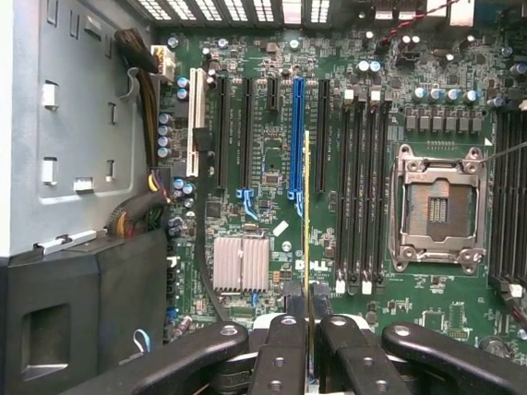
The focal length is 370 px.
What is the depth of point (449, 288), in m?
0.30
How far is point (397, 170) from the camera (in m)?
0.29
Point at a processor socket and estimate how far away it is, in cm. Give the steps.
Position in the image: (443, 191)
Edges: (437, 262), (440, 159)
Size in pixels = √((440 - 437)² + (262 - 159)²) = 103 px
True size ≈ 8.4 cm
Depth = focal length · true size / size in pixels = 370 · 8.4 / 103 = 30.2 cm
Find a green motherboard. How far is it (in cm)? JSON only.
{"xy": [425, 94], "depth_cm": 29.5}
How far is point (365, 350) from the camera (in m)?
0.09
